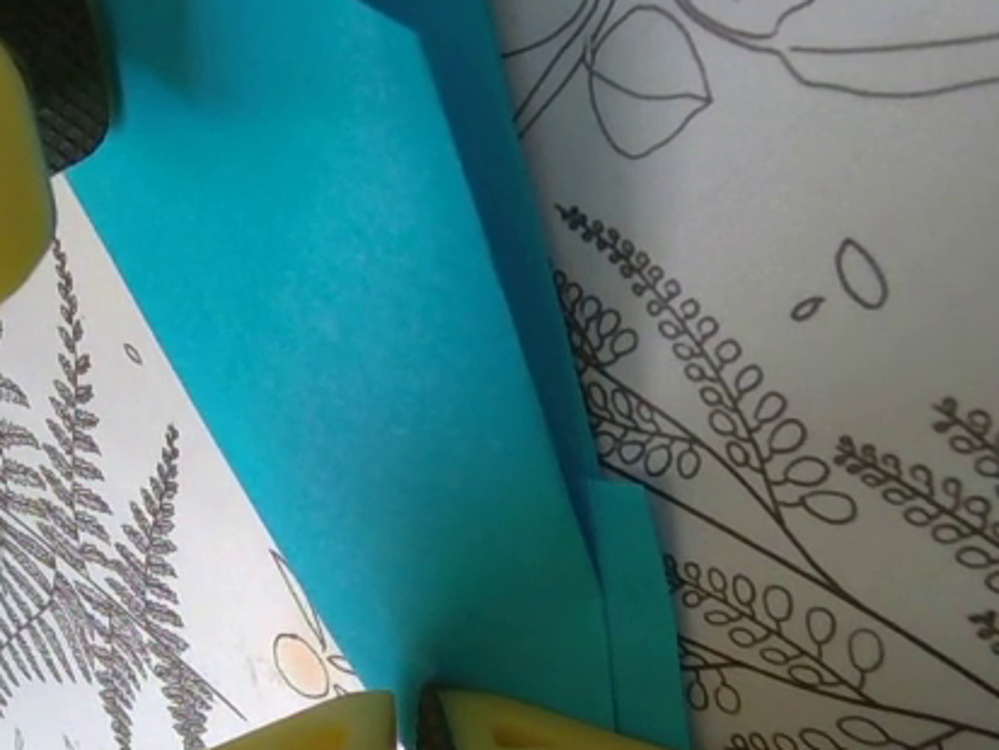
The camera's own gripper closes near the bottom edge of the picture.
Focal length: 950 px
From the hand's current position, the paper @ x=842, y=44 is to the right.
